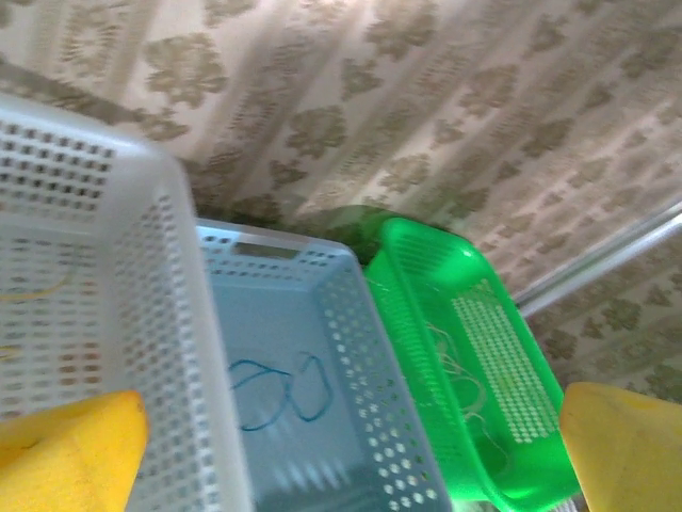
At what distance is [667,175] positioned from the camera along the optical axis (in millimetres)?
689

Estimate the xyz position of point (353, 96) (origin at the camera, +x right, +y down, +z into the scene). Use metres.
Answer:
(0.009, -0.161, 0.417)

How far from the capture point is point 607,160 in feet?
2.01

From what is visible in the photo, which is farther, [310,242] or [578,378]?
[578,378]

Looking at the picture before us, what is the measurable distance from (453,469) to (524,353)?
0.851ft

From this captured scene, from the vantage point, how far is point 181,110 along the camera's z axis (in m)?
0.38

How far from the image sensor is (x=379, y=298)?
54.7 cm

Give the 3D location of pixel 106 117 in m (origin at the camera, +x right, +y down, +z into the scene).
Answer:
(-0.214, -0.125, 0.370)

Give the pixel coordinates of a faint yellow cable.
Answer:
(33, 294)

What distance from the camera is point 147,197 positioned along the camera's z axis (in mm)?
351

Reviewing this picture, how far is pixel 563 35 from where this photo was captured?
41.9cm

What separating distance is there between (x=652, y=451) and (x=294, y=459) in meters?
0.36

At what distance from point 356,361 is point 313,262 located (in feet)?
0.39

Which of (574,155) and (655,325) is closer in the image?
(574,155)

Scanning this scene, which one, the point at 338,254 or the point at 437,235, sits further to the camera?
the point at 437,235

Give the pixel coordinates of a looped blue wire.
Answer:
(287, 397)

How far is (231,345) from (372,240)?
29.4 cm

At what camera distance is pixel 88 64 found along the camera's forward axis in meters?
0.33

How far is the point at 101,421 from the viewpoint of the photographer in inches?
3.14
